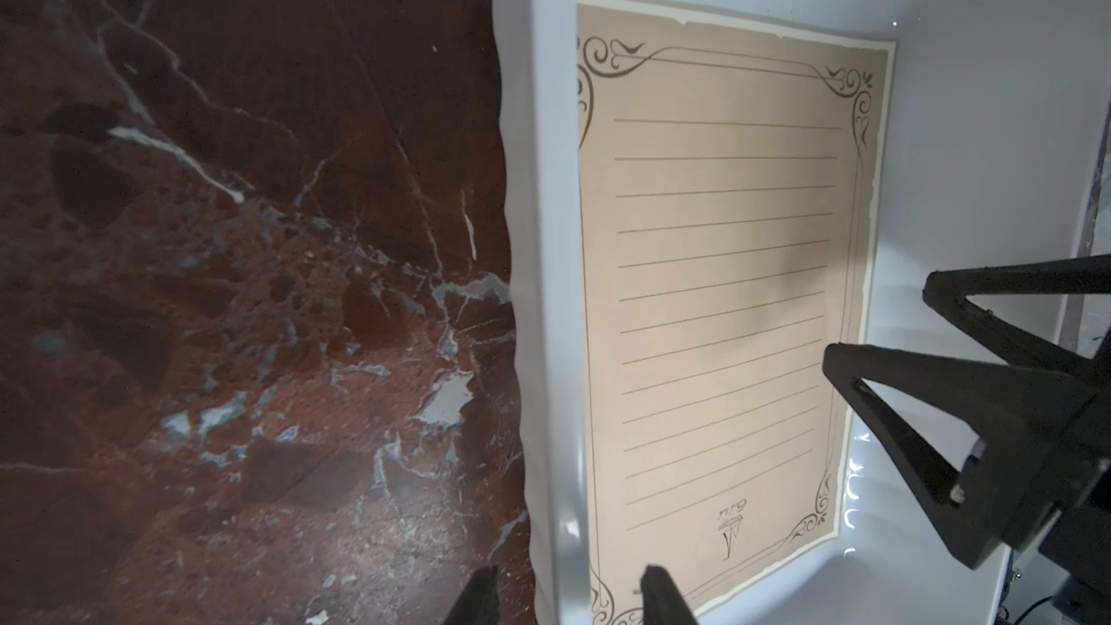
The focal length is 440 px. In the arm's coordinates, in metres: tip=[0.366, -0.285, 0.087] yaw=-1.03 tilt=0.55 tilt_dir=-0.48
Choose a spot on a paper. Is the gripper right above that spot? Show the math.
Paper: pixel (727, 117)
Going straight down, the gripper lands at: (478, 457)
Error right in the picture ≈ 0.103 m
Error up in the picture ≈ 0.115 m
Picture right, in the arm's axes = (cos(yaw), sin(yaw)) = (cos(-1.03), sin(-1.03)) = (0.515, -0.857)
Picture up, in the arm's axes = (-sin(yaw), cos(yaw)) = (0.857, 0.515)
Move = error right × picture right + error up × picture up = 0.103 × (0.515, -0.857) + 0.115 × (0.857, 0.515) = (0.152, -0.029) m
Target = tip + move = (0.366, -0.285) + (0.152, -0.029) = (0.518, -0.314) m
Length of the move = √(0.152² + (-0.029)²) = 0.155 m
Lined up (within 0.02 m)? 0.155 ≥ 0.02, so no
